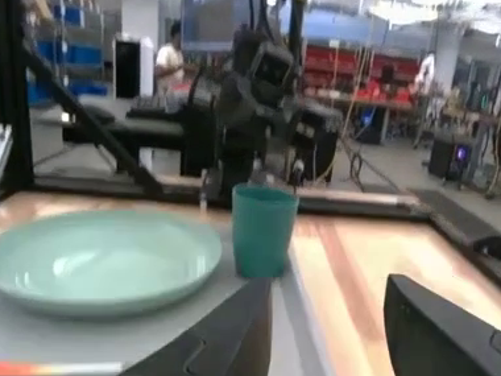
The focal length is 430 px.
Input: Would a move to the left bring the gripper in line with the cup located at x=264, y=230? Write 1 for yes and 0 for no.
Output: 1
Input: If the gripper moves 20 cm in the direction it points, is it still short of the cup located at x=264, y=230, or not? Write 1 for yes and 0 for no.
Output: 1
